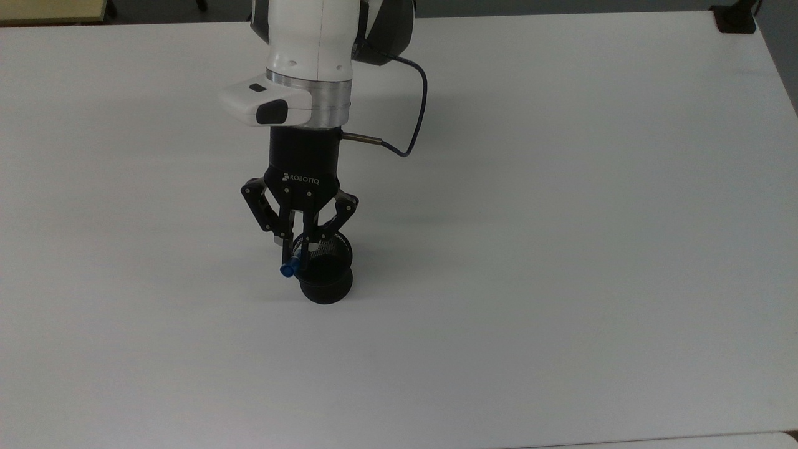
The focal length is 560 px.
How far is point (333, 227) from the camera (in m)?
0.630
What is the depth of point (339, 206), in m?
0.626
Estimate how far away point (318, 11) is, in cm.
51.0
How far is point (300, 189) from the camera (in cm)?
61.6
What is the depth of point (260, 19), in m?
0.571
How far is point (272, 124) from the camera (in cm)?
58.2
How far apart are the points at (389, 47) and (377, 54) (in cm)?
1.8
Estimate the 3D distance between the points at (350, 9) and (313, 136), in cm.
12.8
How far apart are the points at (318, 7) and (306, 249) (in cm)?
26.7
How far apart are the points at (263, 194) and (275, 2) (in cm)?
20.8
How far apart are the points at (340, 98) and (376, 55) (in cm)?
11.2
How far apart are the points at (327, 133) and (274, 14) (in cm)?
12.6
